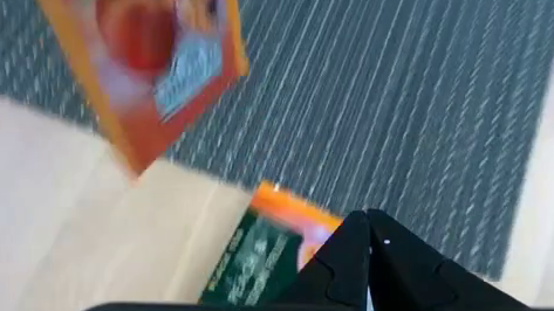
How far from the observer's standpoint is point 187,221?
16.2 centimetres

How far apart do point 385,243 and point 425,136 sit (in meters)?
0.102

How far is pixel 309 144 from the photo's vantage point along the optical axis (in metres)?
0.166

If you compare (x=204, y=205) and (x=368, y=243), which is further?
(x=204, y=205)

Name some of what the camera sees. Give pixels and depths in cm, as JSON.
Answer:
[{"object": "orange-and-green sachet", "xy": [252, 267], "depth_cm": 15.2}]

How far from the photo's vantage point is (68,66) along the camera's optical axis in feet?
0.574

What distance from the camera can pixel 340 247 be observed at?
7.6 cm

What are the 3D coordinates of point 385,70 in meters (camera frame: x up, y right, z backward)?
(0.039, 0.051, -0.172)

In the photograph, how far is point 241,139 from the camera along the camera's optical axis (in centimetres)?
16.7

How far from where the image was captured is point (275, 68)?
6.82 inches

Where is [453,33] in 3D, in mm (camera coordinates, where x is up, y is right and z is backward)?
(59, 86, -175)

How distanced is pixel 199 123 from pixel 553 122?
0.539 ft

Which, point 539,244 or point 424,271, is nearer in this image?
point 424,271

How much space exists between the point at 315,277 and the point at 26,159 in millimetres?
152

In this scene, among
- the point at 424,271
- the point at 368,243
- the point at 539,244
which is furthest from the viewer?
the point at 539,244

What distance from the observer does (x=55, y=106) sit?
0.172m

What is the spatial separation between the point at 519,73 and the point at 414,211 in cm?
8.7

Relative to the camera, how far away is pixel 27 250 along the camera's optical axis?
6.33 inches
